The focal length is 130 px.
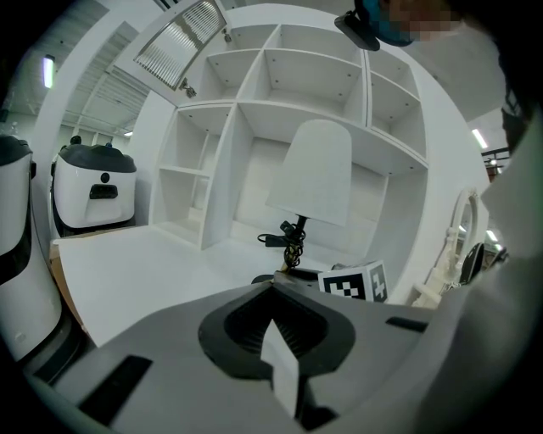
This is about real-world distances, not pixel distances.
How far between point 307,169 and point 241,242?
0.480m

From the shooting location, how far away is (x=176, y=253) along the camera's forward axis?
0.328m

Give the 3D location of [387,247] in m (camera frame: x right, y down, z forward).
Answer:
(0.490, 0.127, 0.422)

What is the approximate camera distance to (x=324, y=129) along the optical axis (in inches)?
6.88

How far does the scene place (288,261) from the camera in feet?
0.831

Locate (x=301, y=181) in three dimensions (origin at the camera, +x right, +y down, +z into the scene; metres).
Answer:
(0.046, -0.054, 0.184)

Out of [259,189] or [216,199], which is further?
[259,189]

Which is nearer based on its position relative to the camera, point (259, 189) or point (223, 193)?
point (223, 193)

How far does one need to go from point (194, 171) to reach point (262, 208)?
33.3cm

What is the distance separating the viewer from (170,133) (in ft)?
1.210

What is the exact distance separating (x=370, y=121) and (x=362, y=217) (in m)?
0.418

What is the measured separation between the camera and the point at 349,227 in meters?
0.555

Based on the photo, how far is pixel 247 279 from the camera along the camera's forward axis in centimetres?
32.3

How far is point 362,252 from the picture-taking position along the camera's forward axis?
0.556m

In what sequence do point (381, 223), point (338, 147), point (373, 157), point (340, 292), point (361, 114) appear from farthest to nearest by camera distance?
point (381, 223) > point (373, 157) > point (361, 114) > point (338, 147) > point (340, 292)

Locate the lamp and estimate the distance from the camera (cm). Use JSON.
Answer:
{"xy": [311, 174], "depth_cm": 18.0}

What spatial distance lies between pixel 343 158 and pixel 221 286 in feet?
1.171

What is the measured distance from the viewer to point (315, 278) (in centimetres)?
24.6
